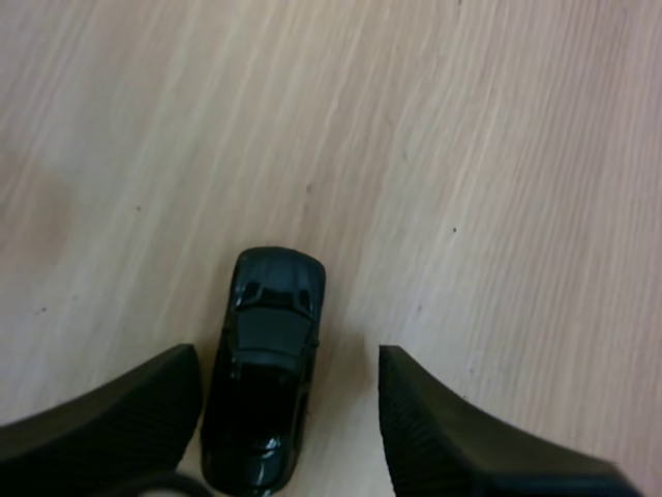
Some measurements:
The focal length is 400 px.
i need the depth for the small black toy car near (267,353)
10.7 cm
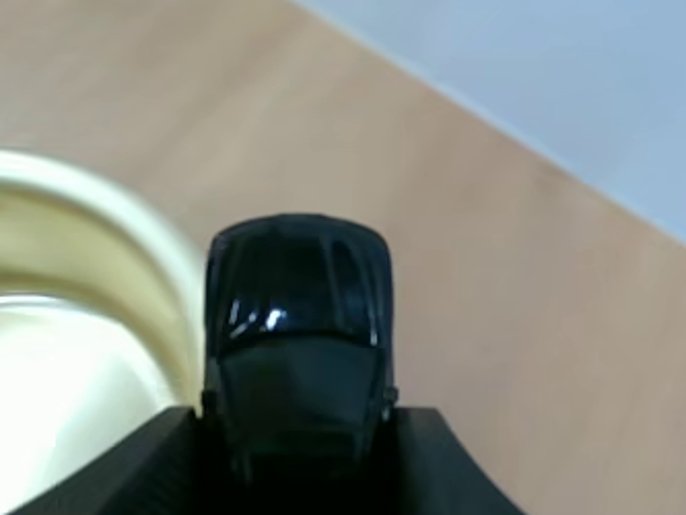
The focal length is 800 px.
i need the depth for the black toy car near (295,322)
11.3 cm
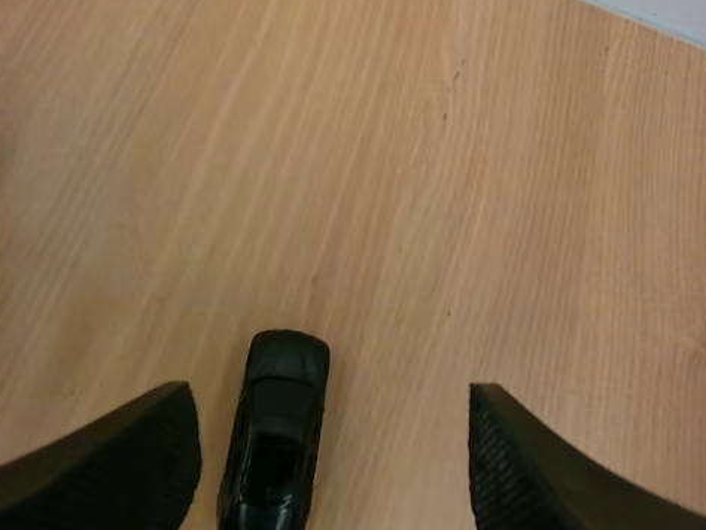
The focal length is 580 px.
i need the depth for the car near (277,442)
17.9 cm
